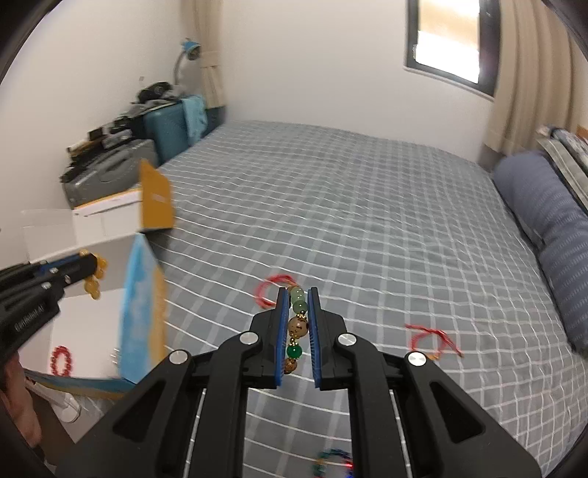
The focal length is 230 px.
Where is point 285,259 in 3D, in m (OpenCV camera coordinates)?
(-0.029, 0.038, 0.438)

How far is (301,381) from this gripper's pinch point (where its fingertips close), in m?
0.198

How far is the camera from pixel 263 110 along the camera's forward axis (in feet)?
3.553

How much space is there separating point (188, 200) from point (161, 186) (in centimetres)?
20.0

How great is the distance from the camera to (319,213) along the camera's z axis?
0.575m

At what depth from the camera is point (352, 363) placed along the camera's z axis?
0.216 feet

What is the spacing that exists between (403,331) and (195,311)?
336mm

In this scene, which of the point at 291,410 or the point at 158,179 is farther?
the point at 158,179

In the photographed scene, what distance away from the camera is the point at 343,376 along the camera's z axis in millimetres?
62

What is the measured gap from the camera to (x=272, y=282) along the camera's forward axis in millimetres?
386

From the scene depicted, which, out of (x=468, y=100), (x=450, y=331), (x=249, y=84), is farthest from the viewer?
(x=249, y=84)

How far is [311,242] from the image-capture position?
0.484 metres

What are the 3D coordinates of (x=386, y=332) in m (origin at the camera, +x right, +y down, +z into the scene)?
(0.133, 0.145, 0.312)

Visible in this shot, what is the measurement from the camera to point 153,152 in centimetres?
80.5

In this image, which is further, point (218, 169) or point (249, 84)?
point (249, 84)

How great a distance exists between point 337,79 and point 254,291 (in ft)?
3.378

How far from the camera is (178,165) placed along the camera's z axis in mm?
821

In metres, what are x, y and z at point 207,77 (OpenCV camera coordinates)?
(-0.490, -0.849, 0.894)

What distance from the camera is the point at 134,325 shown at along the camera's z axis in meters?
0.205

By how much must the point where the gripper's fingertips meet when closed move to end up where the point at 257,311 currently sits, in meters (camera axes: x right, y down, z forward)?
(-0.068, 0.077, 0.209)

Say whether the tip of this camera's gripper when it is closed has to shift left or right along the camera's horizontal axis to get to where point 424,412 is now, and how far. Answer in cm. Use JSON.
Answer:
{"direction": "right", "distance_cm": 3.1}

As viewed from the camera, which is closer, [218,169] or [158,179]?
[158,179]

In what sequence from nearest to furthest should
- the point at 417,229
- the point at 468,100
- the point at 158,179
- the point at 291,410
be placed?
1. the point at 291,410
2. the point at 158,179
3. the point at 417,229
4. the point at 468,100

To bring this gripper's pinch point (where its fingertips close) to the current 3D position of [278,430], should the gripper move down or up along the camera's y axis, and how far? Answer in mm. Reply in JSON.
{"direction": "down", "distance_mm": 199}

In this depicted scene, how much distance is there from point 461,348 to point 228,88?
1.457 metres

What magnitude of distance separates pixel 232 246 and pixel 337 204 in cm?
31.0

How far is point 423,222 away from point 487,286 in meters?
0.259
